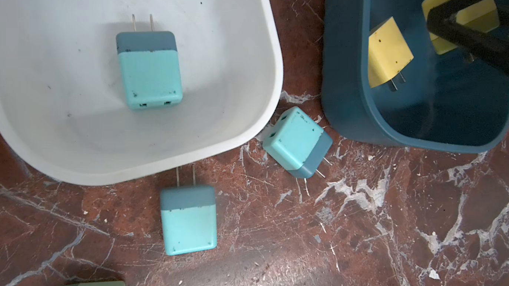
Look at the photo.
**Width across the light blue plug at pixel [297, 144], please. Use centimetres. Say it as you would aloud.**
Five centimetres

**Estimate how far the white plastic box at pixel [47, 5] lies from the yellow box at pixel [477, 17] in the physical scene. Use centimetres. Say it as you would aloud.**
Thirty-three centimetres

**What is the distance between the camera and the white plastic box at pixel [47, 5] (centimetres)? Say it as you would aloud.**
Eighteen centimetres

